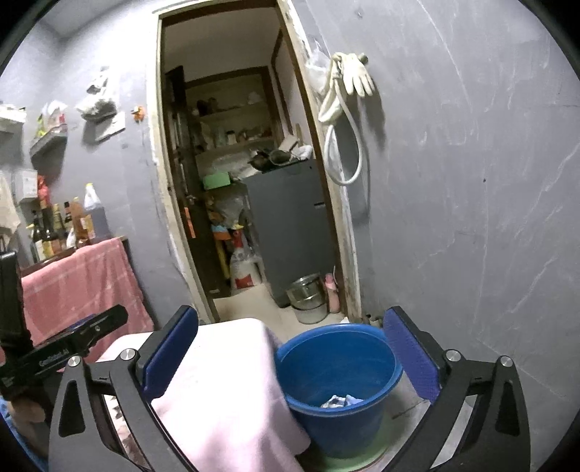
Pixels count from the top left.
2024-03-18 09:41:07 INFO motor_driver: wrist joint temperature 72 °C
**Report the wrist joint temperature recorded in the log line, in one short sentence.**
The wrist joint temperature was 72 °C.

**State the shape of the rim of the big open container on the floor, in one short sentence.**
Its rim is round.

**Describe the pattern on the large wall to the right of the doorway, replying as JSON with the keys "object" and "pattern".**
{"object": "wall", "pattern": "grey with pale, marble-like streaks"}

**How much distance separates the camera from the trash near (341, 401), in millimetres? Leave out the unit.**
496

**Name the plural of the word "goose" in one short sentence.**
The plural of "goose" is "geese".

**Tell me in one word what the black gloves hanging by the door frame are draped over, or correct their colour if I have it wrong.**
White

